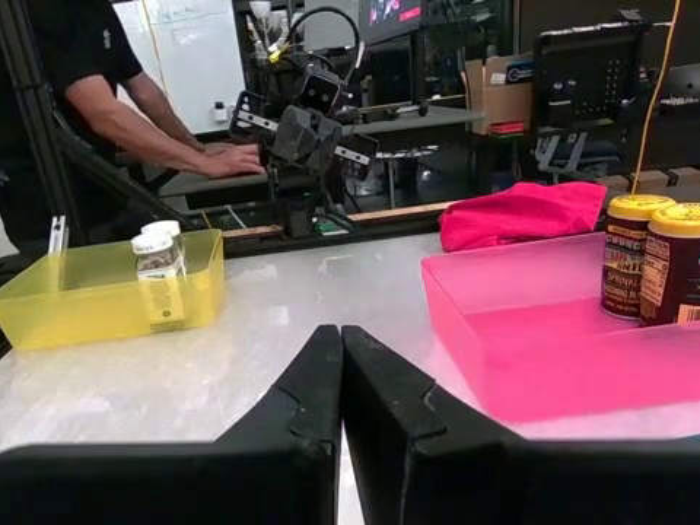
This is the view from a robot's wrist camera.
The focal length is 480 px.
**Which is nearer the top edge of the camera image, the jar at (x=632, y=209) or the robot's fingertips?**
the jar at (x=632, y=209)

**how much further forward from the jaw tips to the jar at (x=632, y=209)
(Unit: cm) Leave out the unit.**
30.1

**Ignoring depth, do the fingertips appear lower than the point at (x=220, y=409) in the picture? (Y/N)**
N

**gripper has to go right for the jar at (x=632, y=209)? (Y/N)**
Y

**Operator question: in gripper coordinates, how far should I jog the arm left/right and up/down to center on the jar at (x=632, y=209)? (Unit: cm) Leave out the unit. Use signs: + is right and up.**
(27.7, -4.2)

